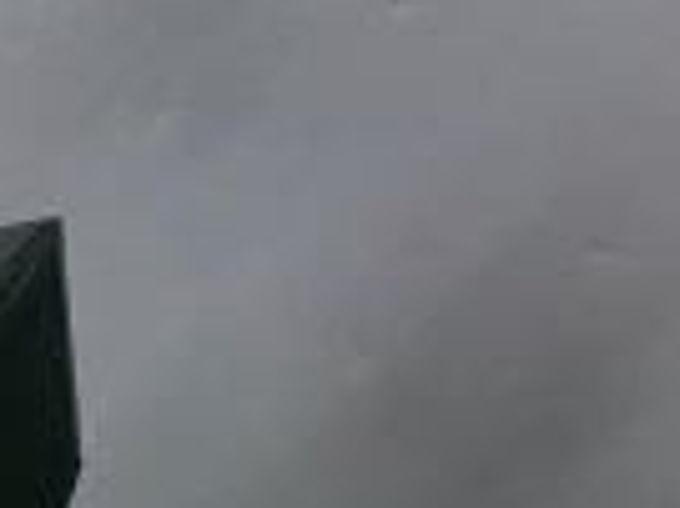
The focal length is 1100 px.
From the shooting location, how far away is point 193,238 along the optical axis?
16.1 centimetres

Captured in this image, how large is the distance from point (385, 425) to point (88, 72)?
0.221ft

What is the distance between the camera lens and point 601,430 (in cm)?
15.7

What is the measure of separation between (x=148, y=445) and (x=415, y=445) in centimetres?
4.1

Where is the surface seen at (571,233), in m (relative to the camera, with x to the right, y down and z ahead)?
(0.032, -0.003, 0.152)

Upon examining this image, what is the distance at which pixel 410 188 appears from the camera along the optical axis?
15.4 cm

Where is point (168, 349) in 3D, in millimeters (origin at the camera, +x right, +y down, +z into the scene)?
(-26, 14, 165)

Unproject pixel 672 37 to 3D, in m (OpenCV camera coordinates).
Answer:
(0.044, -0.029, 0.145)

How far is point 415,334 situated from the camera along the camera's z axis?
0.159 metres

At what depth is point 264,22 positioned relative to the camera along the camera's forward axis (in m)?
0.153

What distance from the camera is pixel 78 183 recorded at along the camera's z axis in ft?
0.532

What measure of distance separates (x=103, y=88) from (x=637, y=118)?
76 mm

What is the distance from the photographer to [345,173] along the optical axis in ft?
0.510

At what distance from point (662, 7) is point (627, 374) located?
0.051 m

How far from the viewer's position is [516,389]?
0.158m

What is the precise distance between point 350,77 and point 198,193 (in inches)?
1.10

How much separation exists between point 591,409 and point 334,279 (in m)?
0.041

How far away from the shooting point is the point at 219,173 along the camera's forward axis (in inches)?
6.24
